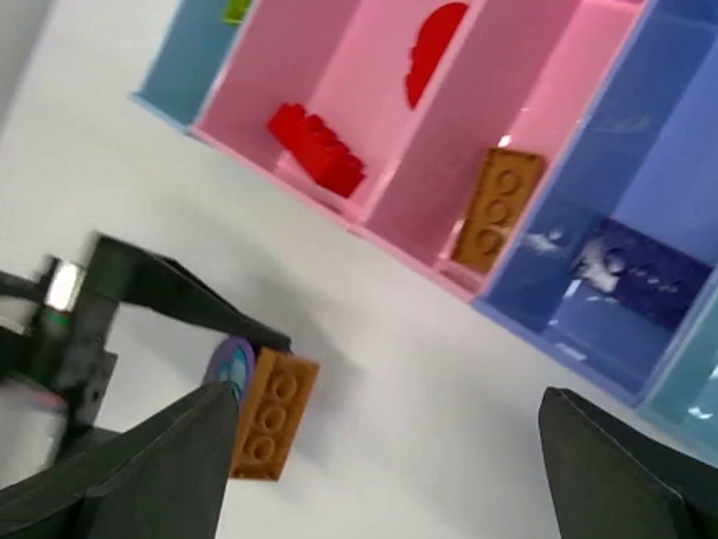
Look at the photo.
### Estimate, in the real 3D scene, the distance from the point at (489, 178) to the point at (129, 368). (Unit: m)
0.316 meters.

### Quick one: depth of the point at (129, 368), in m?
0.499 meters.

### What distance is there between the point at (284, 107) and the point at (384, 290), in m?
0.132 meters.

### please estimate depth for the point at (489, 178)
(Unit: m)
0.338 meters.

